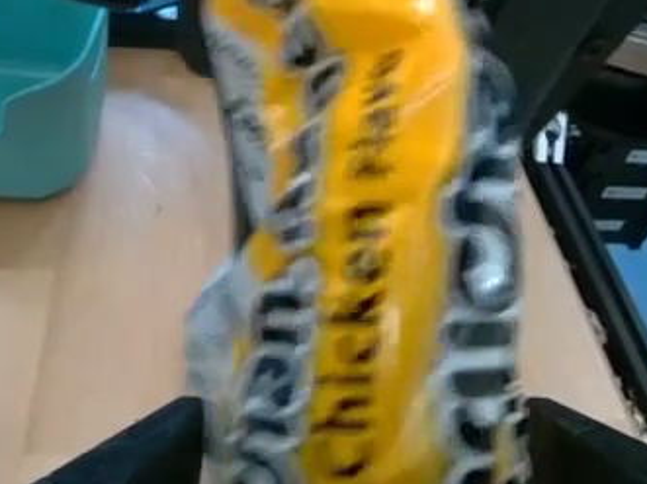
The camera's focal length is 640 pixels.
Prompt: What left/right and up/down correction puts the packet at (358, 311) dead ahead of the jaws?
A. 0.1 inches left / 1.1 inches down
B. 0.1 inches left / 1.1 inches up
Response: B

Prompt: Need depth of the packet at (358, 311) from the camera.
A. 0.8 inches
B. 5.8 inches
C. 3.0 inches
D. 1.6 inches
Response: C

